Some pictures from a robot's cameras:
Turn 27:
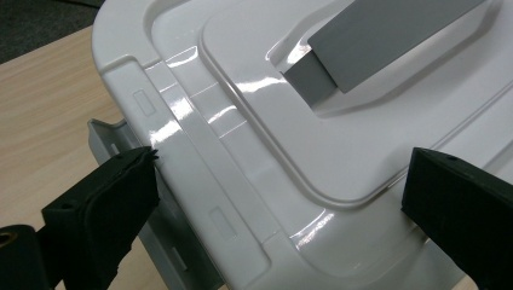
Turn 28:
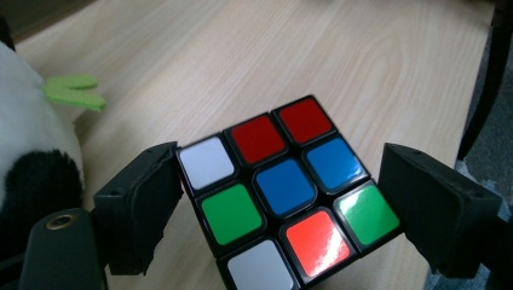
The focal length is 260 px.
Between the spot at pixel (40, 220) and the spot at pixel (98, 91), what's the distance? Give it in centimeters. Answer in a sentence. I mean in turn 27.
They're about 11.9 cm apart.
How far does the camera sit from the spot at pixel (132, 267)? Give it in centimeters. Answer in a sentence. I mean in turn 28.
Its depth is about 6.6 cm.
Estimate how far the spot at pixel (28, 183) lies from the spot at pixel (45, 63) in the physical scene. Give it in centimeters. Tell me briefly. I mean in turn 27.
~11.9 cm
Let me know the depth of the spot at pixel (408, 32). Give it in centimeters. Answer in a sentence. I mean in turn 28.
The spot at pixel (408, 32) sits about 20.0 cm away.
